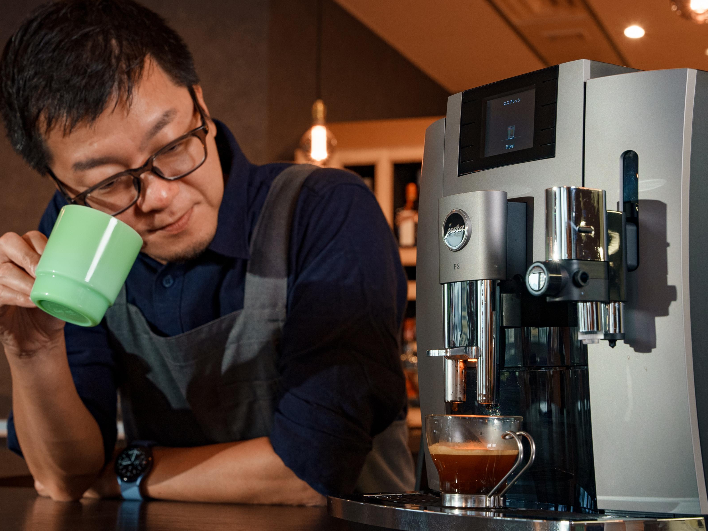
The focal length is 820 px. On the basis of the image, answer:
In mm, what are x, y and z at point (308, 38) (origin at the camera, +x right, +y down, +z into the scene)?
(-197, -991, 3586)

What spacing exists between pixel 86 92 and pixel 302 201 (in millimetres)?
312

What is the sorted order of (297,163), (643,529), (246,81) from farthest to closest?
1. (246,81)
2. (297,163)
3. (643,529)

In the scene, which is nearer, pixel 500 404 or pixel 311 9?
pixel 500 404

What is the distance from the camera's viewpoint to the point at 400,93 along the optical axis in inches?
176

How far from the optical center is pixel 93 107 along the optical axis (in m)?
0.97

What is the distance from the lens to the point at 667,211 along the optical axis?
0.58 metres

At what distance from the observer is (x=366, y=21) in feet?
13.3

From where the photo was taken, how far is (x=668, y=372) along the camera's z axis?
0.57 m

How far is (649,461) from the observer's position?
22.9 inches

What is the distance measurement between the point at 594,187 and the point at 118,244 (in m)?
0.43

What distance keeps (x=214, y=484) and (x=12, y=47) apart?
23.2 inches

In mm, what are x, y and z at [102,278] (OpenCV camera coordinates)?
(-227, 12, 748)

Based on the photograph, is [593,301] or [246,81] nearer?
[593,301]

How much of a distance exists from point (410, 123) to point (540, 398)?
295 centimetres

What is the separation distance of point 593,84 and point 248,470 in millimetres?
610

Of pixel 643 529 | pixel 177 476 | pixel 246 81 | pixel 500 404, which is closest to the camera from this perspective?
pixel 643 529

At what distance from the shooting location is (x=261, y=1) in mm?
3260

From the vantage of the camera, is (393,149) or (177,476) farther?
(393,149)

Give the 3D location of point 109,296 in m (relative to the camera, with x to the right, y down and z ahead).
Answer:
(-0.22, 0.03, 0.76)

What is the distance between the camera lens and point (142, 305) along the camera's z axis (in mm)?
1178

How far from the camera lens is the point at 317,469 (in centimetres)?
96

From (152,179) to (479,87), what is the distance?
468 millimetres
